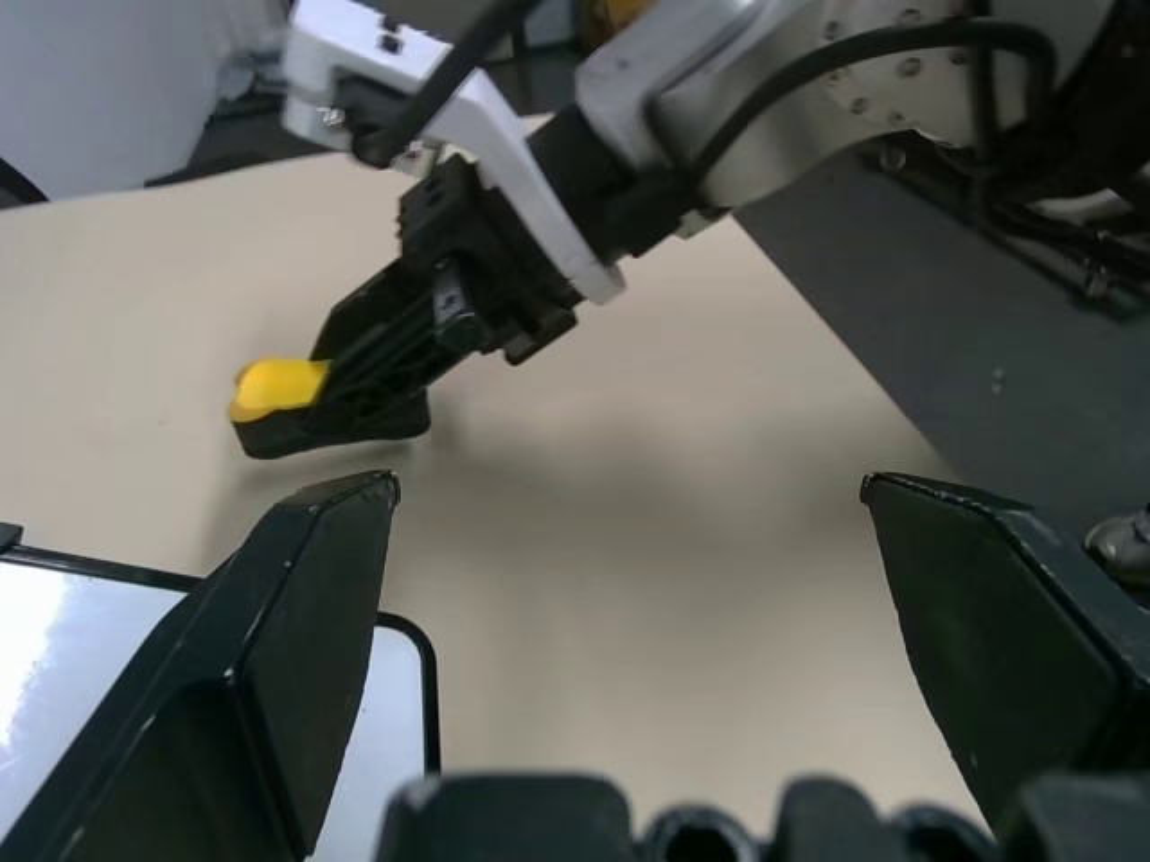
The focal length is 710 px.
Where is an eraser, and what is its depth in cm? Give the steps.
Location: (281, 387)
Edge pixels: (233, 397), (330, 370)
Apparent span = √((330 - 233)² + (397 - 370)²) = 101 px
True span ≈ 3.4 cm
Depth = focal length · true span / apparent span = 710 · 3.4 / 101 = 23.9 cm
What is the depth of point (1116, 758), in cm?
5.9
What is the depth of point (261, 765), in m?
0.062
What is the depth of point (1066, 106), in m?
0.198
